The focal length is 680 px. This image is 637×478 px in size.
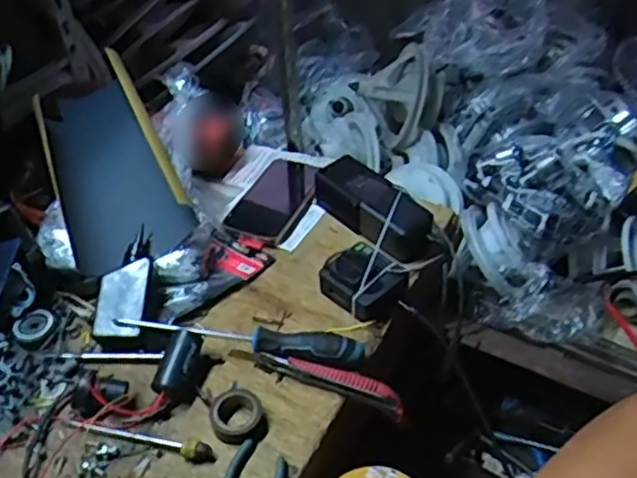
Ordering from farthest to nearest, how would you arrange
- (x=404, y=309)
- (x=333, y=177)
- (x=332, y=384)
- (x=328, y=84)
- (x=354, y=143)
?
(x=328, y=84) > (x=354, y=143) > (x=333, y=177) > (x=404, y=309) > (x=332, y=384)

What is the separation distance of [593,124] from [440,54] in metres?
0.225

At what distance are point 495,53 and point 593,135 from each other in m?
0.182

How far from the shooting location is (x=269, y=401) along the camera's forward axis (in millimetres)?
676

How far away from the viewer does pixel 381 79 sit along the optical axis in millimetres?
1055

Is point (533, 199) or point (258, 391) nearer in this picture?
point (258, 391)

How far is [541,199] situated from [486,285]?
5.32 inches

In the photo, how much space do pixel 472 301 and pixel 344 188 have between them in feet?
0.806

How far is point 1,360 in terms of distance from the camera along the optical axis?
0.710m

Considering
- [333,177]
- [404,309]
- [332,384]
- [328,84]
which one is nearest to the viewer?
[332,384]

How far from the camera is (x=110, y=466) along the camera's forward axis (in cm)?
62.8

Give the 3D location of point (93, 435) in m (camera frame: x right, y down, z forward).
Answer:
(-0.216, 0.189, 0.652)

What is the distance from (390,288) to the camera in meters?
0.734

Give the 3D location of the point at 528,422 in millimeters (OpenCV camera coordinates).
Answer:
(281, 246, 909)

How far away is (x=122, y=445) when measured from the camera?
2.112ft

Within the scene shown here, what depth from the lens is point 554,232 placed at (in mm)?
870

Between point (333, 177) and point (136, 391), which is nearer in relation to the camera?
point (136, 391)

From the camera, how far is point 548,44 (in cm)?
100.3

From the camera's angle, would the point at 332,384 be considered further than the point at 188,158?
No

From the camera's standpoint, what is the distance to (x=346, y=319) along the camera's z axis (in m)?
0.760

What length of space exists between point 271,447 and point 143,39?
749 mm

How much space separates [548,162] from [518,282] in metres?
0.161

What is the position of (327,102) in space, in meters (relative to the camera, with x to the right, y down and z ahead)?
(0.015, -0.233, 1.157)
